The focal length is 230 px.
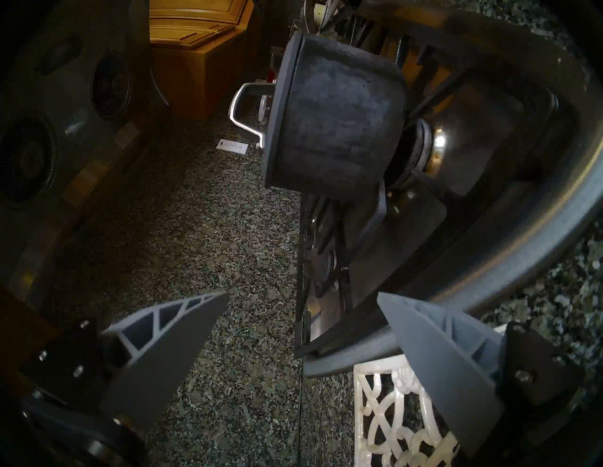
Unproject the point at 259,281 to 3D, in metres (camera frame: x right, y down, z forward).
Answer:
(-0.100, 0.117, 0.559)

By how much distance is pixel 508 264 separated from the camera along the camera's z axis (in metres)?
0.107

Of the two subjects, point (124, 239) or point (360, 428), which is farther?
point (124, 239)

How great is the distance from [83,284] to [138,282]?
0.439 ft

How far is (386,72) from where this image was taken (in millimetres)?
163

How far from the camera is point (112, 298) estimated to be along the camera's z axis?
17.43 inches

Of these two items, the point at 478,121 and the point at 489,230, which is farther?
the point at 478,121

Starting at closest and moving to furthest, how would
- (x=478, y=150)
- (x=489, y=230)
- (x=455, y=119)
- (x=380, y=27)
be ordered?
(x=489, y=230)
(x=478, y=150)
(x=455, y=119)
(x=380, y=27)

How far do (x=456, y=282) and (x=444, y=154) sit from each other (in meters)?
0.115

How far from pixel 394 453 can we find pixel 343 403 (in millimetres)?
143

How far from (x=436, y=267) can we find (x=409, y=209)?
0.359 feet

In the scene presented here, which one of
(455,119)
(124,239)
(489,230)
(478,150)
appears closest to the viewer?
(489,230)

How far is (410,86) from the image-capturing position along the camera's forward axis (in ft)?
0.642

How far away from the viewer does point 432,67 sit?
16.3 centimetres

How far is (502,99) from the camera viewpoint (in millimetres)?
127

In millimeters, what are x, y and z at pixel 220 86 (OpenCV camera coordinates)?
(-383, -704, 1005)

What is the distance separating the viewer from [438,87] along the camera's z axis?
0.447ft

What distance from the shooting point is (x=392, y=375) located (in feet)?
0.518

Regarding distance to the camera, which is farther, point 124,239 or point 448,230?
point 124,239

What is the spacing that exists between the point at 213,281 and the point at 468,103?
55.0 centimetres

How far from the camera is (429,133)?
7.78 inches

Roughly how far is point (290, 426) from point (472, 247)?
0.463 metres

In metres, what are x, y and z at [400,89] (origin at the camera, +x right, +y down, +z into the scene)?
(0.079, -0.114, 0.165)
